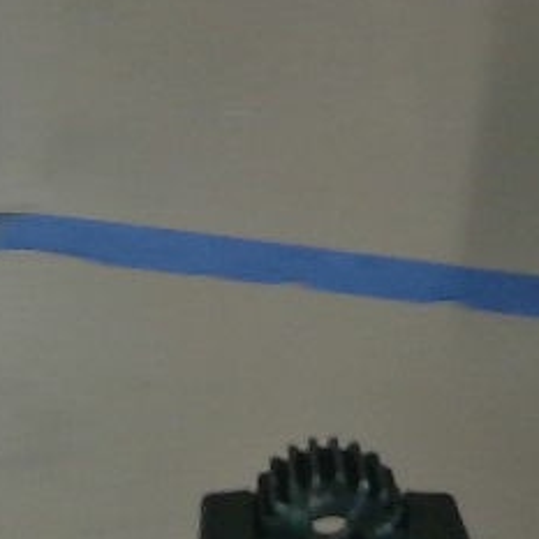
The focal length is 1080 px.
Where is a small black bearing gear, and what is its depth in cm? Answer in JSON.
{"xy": [327, 498], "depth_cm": 14.2}
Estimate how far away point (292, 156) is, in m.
0.235
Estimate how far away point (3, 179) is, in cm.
23.4
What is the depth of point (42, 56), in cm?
22.8
